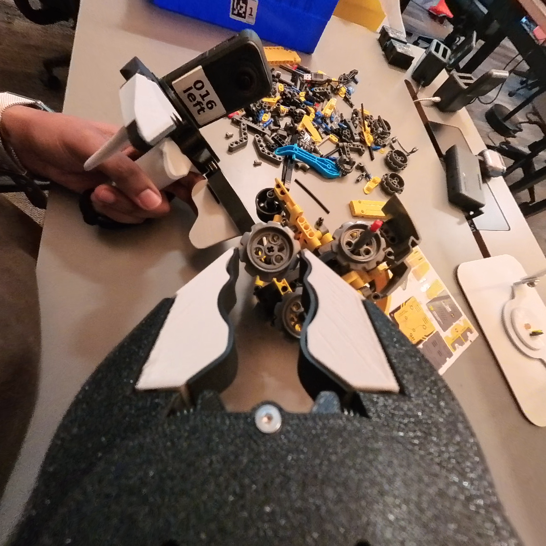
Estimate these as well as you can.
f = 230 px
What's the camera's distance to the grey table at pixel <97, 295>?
20.0 cm
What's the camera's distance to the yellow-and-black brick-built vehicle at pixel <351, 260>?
16.7 cm
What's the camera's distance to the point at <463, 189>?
38.9 cm
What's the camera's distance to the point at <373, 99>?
44.2 cm
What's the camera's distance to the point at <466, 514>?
4.0 cm
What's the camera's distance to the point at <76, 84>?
26.2 cm
